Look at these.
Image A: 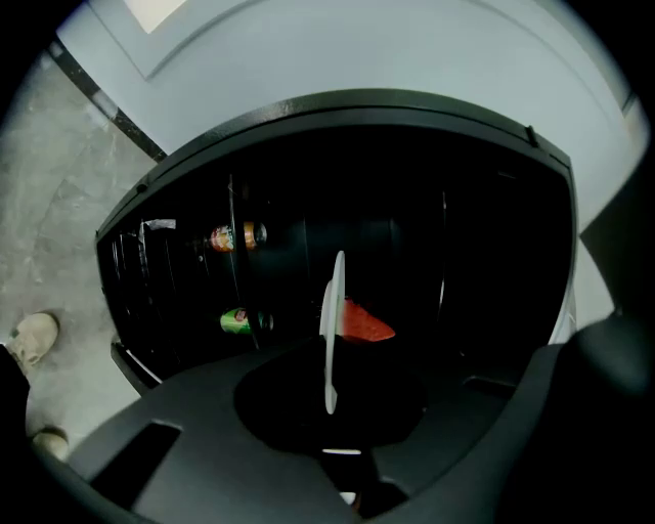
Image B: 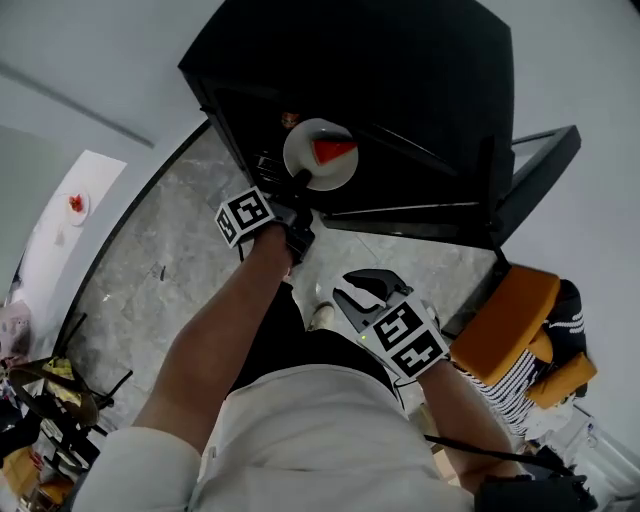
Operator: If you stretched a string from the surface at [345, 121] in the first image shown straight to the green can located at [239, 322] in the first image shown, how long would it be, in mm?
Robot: I get 383 millimetres.
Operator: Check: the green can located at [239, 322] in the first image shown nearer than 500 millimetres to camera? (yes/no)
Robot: Yes.
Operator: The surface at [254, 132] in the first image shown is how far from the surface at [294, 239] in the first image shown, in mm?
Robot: About 266 millimetres apart.
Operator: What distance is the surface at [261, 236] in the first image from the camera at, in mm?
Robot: Close to 325 millimetres.
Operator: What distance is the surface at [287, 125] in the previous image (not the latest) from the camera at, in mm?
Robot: I'd say 84 millimetres.
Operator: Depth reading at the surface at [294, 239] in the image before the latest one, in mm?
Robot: About 349 millimetres from the camera.
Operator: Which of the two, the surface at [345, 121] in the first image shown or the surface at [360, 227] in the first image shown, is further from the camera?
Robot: The surface at [360, 227] in the first image shown, by depth.
